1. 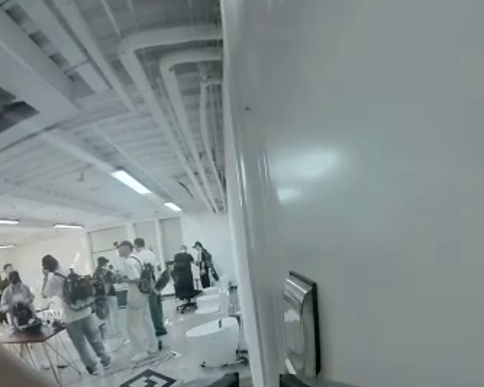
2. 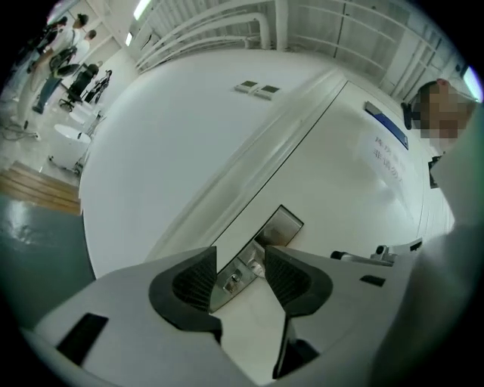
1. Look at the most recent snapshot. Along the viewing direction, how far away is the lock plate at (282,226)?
The depth is 24.0 cm.
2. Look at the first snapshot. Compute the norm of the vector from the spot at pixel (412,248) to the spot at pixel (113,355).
It's about 389.4 cm.
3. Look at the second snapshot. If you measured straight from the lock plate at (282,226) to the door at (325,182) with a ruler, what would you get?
16.0 cm
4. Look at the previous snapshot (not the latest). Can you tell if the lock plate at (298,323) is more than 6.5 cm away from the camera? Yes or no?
Yes.
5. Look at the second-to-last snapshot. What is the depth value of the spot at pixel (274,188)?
About 27.0 cm.
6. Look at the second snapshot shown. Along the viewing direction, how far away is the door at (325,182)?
About 25.2 cm.
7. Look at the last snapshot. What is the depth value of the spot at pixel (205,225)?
Approximately 26.5 cm.
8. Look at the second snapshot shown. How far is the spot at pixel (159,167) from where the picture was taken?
It's roughly 36.1 cm from the lens.
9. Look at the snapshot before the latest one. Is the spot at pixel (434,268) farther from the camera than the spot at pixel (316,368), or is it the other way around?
I think the spot at pixel (316,368).
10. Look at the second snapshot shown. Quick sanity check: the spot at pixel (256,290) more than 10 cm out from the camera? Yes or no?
Yes.
